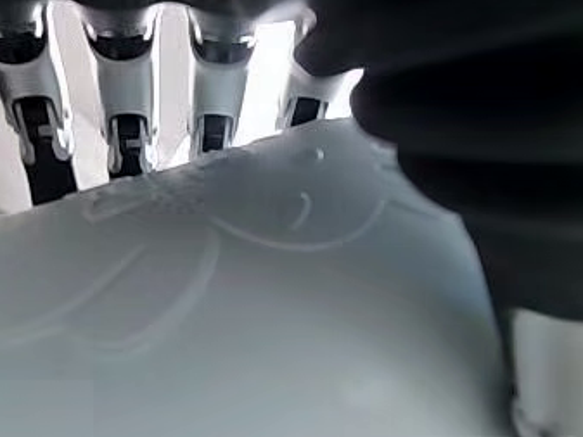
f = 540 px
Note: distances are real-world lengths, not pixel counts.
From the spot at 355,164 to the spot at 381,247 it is 2cm.
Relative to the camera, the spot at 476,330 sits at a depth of 10cm.
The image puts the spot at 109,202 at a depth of 10cm.
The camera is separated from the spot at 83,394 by 8cm.
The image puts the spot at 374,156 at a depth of 11cm.
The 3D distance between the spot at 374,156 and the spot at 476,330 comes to 4cm.
